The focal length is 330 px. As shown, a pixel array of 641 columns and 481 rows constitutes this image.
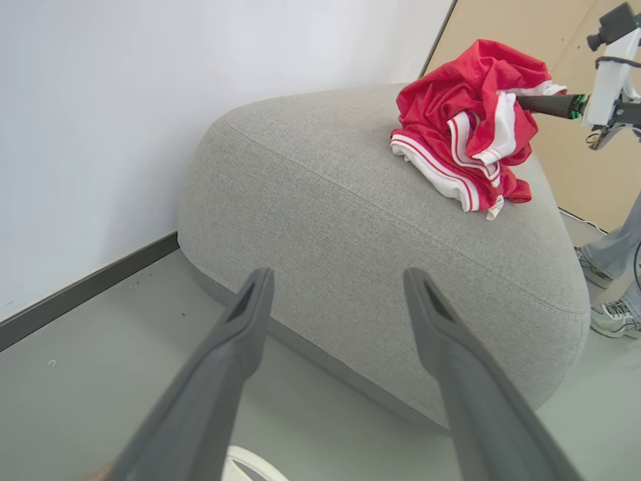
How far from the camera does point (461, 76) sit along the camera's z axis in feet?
1.132

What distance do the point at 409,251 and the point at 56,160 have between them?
1.320 feet

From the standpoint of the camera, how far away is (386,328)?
1.243 feet

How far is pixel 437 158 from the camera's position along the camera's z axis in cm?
37.4

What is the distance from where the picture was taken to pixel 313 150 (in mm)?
388

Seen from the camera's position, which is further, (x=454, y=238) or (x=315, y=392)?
(x=315, y=392)

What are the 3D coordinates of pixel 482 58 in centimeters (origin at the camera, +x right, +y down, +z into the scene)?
(17.8, -20.1, 34.3)

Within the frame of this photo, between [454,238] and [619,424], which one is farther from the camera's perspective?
[619,424]

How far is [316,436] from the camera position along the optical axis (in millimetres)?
470

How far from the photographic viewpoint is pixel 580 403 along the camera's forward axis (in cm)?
66.2

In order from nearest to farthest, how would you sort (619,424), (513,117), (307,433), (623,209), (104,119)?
1. (513,117)
2. (104,119)
3. (307,433)
4. (619,424)
5. (623,209)

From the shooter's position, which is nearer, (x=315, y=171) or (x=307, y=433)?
(x=315, y=171)

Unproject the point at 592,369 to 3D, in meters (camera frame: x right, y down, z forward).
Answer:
(0.665, 0.319, 0.753)

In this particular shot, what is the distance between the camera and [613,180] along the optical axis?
4.515 ft

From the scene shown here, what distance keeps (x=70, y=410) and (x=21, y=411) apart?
51 mm

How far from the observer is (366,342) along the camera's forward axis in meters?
0.403

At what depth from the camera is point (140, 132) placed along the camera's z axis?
0.454 meters

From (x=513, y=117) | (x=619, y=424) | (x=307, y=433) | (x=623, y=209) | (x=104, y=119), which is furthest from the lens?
(x=623, y=209)

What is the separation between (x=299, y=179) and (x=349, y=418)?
1.202 ft

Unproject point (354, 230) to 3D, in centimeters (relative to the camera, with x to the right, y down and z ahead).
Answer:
(3.7, -1.1, 36.2)

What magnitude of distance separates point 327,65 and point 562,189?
1.355 meters

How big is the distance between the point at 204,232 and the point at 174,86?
0.669 ft

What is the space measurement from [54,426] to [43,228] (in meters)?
0.234
